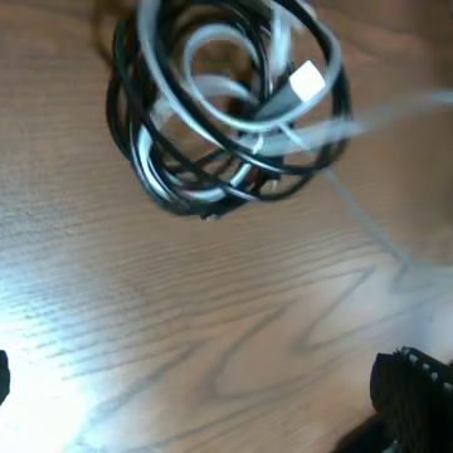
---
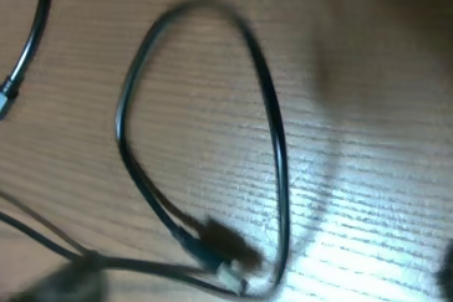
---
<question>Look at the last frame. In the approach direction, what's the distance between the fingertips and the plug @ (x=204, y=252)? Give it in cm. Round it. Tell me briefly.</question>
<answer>8 cm in the pointing direction.</answer>
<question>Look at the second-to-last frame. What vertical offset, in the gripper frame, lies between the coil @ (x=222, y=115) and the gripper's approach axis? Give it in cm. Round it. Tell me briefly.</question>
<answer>Just 3 cm up.</answer>
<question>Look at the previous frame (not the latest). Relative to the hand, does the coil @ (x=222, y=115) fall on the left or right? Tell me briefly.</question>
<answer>My answer: right.</answer>
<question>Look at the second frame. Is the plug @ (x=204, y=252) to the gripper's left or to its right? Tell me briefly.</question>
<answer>Going by the photo, left.</answer>
